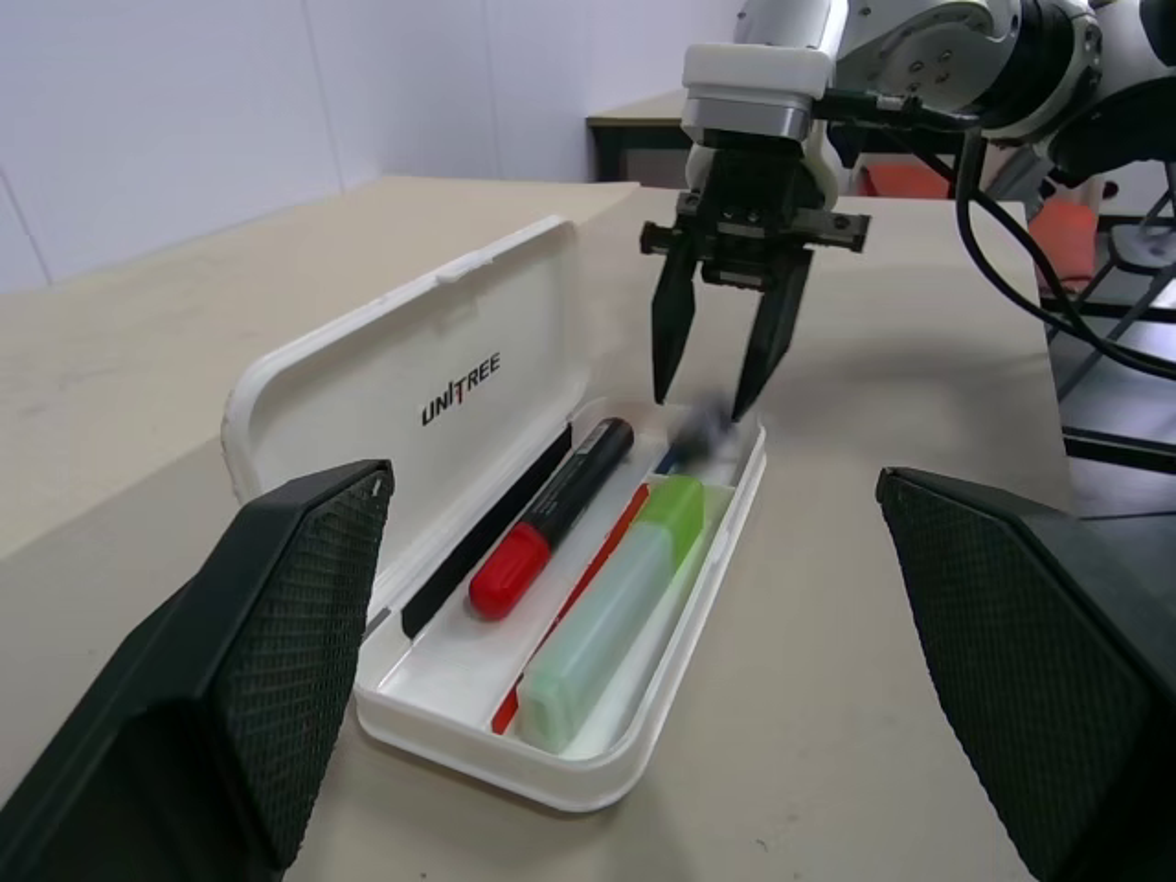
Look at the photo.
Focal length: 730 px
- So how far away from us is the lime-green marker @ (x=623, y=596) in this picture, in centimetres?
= 22.2
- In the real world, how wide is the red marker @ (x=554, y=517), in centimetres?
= 1.8
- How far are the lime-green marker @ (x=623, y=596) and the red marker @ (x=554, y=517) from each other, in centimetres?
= 5.4
